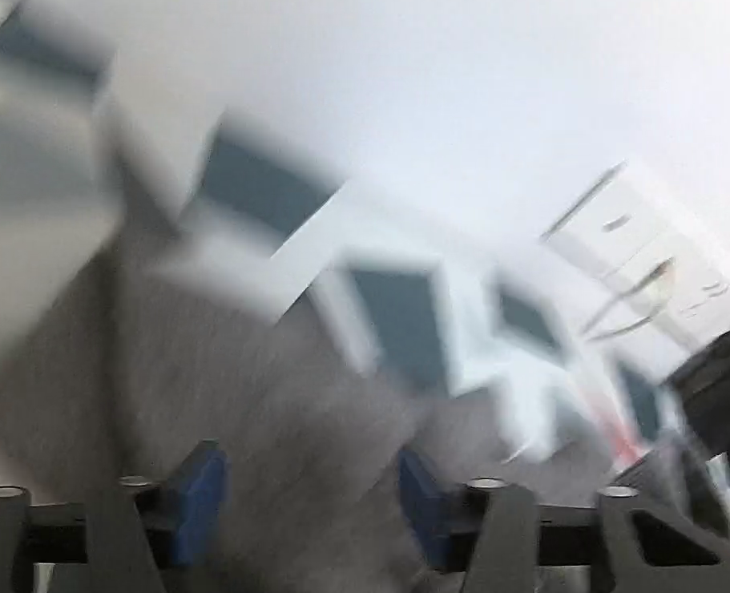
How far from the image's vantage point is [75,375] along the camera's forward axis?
0.224 metres

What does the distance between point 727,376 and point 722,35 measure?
0.386 meters

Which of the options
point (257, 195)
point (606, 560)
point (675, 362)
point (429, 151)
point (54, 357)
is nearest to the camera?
point (606, 560)

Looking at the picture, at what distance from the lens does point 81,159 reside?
0.306m

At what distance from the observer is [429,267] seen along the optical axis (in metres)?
0.462

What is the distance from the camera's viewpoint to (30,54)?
1.092 ft

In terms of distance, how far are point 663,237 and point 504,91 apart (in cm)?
22.0

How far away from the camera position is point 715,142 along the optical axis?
0.452 m

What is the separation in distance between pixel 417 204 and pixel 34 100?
1.003 feet

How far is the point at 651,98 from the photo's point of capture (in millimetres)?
428

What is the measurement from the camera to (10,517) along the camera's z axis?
7.7 cm

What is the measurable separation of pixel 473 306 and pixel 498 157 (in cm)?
12.1

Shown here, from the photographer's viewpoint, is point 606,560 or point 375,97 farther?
point 375,97

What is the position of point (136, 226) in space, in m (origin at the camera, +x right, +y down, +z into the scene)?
(-0.120, -0.038, 0.300)

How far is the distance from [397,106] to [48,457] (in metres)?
0.343

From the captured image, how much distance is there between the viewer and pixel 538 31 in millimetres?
393

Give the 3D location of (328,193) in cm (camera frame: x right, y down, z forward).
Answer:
(-2.7, -7.6, 44.0)

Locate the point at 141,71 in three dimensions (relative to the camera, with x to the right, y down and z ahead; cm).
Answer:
(-16.0, -16.6, 39.4)

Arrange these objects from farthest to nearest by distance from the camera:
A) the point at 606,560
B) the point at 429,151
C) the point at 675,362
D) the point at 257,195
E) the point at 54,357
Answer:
the point at 675,362, the point at 429,151, the point at 257,195, the point at 54,357, the point at 606,560

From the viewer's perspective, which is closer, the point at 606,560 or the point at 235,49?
the point at 606,560

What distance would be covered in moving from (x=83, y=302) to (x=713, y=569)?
0.256 meters

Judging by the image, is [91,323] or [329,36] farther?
[329,36]

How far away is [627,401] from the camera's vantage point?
1.805ft
